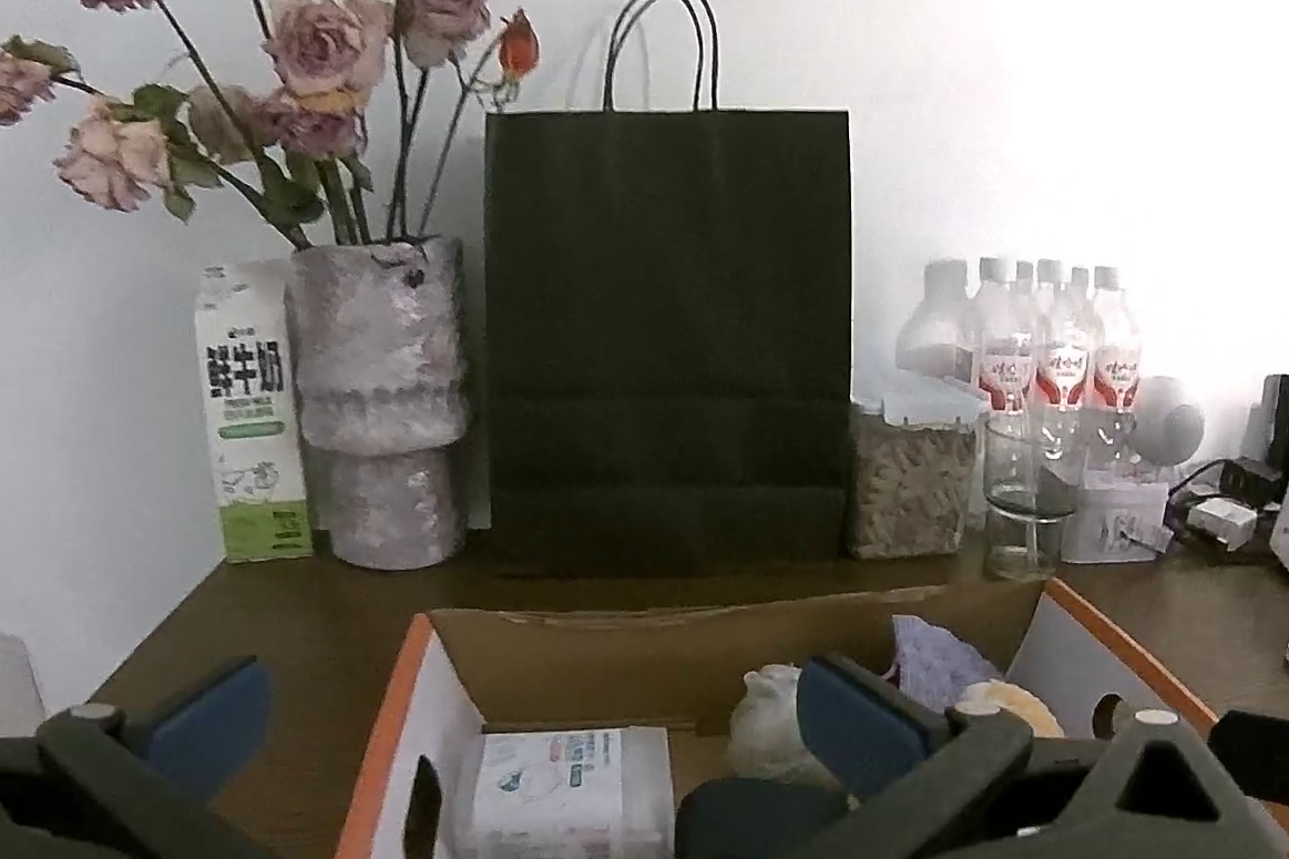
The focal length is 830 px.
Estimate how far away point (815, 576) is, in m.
0.569
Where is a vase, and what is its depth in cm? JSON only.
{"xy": [378, 312], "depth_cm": 55.4}
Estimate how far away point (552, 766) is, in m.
0.312
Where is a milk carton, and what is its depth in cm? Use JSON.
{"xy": [243, 331], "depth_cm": 59.4}
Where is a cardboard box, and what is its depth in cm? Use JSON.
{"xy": [471, 672], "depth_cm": 39.7}
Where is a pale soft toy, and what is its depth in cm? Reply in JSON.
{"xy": [766, 747], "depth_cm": 32.5}
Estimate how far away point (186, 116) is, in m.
0.548
